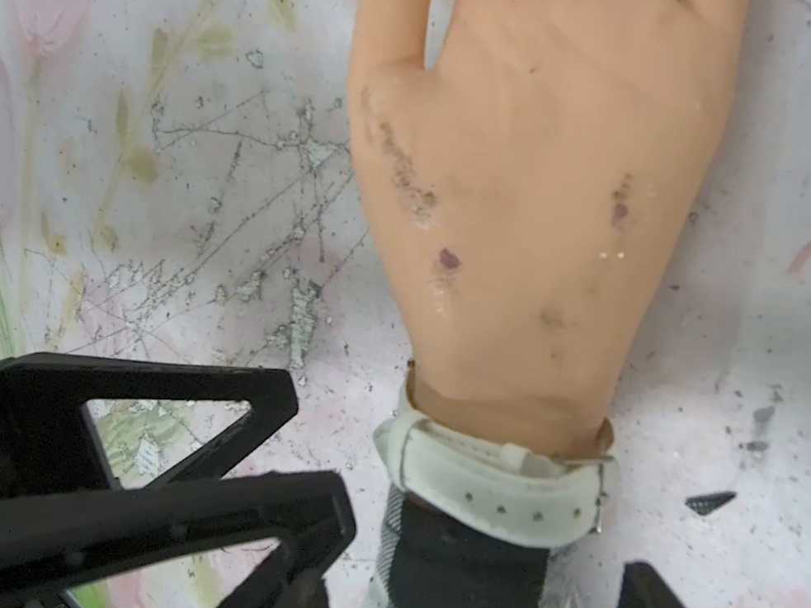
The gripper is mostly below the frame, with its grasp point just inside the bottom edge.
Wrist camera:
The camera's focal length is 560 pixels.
The lateral correction needed for the slim white strap seen at [527, 498] is to the right.
The approach depth from the fingertips to the slim white strap seen at [527, 498] is about 21 mm.
